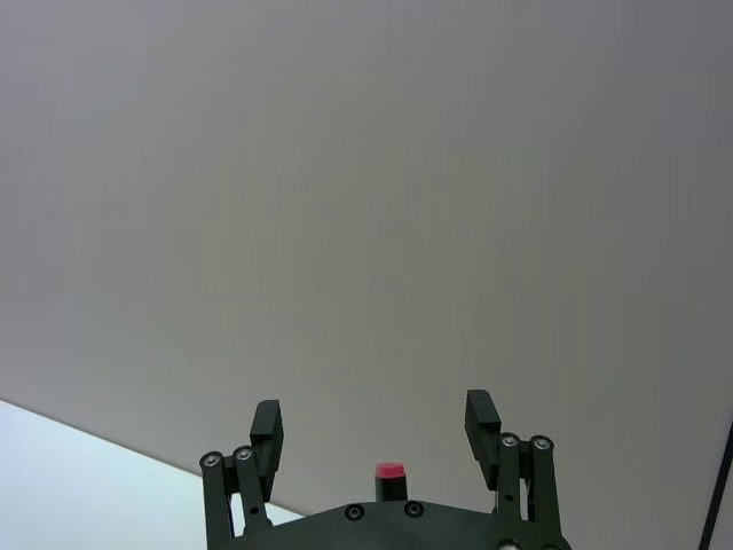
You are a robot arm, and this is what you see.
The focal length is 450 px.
Prompt: Which object, the spot at (717, 410) or the spot at (94, 147), has more distance to the camera?
Response: The spot at (94, 147)

Prompt: Between the spot at (226, 500) and the spot at (325, 440), how much farther out is the latter? Give it in cm.
Response: 24.3 cm

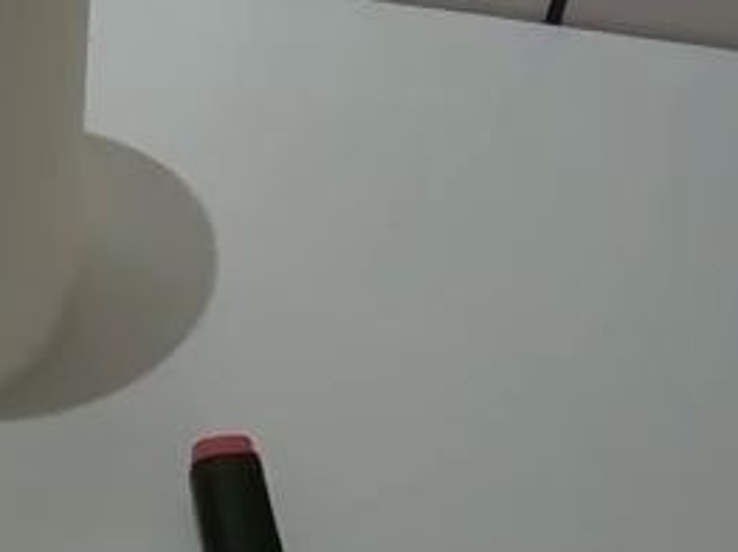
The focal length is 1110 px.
Prompt: Which object, the spot at (23, 516) or the spot at (153, 215), has more distance to the camera?
Response: The spot at (153, 215)

Prompt: Between the spot at (195, 533) and the spot at (626, 40), how much farther out is the latter? Give it in cm.
Response: 10.9 cm

